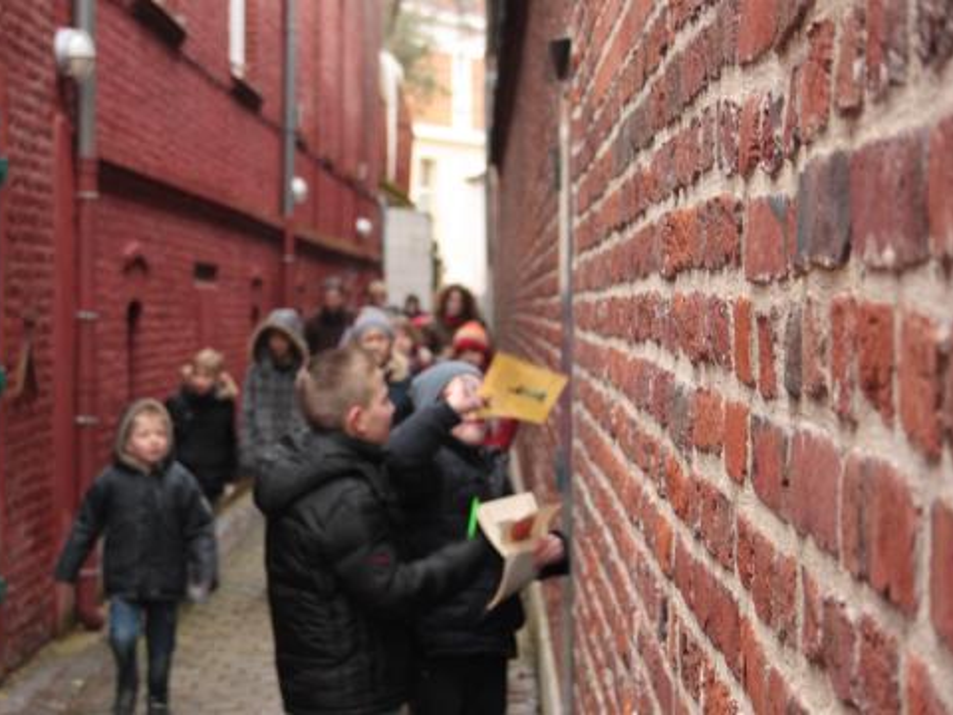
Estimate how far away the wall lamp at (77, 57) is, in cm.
997.7
